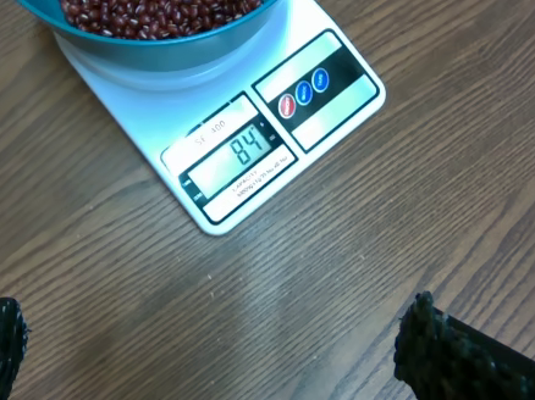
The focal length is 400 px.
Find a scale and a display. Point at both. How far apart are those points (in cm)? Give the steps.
Scale: pixel (232, 121), depth ~ 24.7 cm
Display: pixel (246, 148), depth ~ 24.7 cm
Difference in the image plane ~ 1.9 cm
Depth difference = 24.7 - 24.7 = 0.0 cm
Distance = sqrt(difference in the image plane**2 + depth difference**2) = sqrt(1.9**2 + 0.0**2) = 1.9 cm
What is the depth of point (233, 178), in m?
0.244
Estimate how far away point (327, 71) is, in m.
0.257
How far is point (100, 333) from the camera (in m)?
0.241
